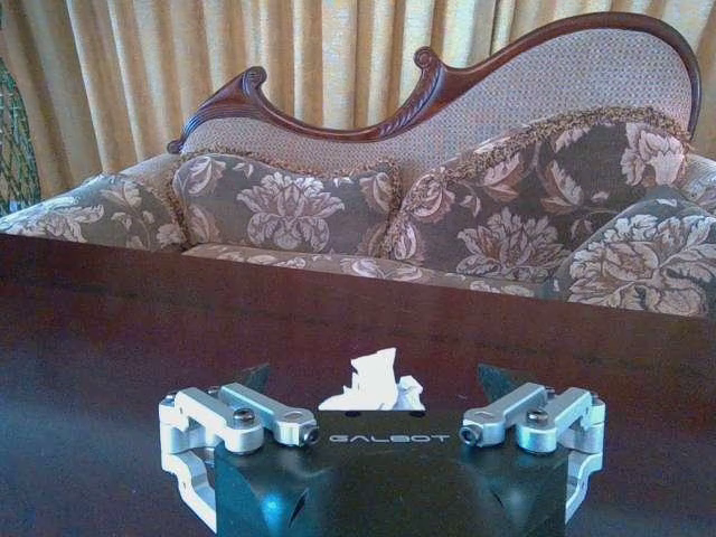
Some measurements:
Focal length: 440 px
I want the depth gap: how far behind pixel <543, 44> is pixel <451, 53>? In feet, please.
That's about 1.6ft.
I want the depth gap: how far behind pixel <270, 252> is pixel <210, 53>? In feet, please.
That's about 2.1ft.
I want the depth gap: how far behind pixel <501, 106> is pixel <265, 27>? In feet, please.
That's about 1.8ft.
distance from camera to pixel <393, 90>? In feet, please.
Its depth is about 6.2ft.
